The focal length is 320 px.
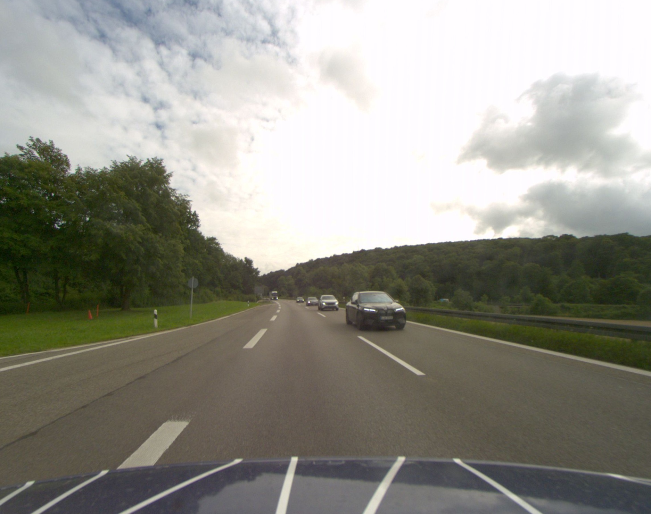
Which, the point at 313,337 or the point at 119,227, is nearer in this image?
the point at 313,337

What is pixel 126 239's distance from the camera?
25788mm

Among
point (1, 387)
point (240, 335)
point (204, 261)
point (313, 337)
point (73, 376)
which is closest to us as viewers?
point (1, 387)

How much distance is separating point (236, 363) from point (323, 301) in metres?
27.9

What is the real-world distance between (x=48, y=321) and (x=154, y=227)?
11526 millimetres

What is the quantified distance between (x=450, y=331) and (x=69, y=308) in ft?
114

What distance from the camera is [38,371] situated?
22.0ft

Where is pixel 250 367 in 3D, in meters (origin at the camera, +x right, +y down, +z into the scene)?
(-1.83, 2.65, 7.22)

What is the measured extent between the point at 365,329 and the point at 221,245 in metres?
48.8

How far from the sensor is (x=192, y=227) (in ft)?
160

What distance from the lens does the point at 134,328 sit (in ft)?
50.9

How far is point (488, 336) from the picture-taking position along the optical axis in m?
11.1

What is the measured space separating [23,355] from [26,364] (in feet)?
5.22

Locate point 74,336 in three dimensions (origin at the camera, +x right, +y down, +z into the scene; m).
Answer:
(-11.40, 3.54, 12.94)

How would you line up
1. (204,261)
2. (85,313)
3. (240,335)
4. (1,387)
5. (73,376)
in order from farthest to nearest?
(204,261)
(85,313)
(240,335)
(73,376)
(1,387)

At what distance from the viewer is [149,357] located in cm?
836

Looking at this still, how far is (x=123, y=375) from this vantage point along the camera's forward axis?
20.9 feet

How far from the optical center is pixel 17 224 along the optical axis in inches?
929

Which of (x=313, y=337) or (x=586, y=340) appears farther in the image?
(x=313, y=337)

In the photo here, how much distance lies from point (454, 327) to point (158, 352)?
37.3 feet

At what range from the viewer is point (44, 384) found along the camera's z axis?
566 cm

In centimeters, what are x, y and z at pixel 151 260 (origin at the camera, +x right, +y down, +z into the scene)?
(-1483, 32, 2575)

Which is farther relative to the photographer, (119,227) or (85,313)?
(85,313)
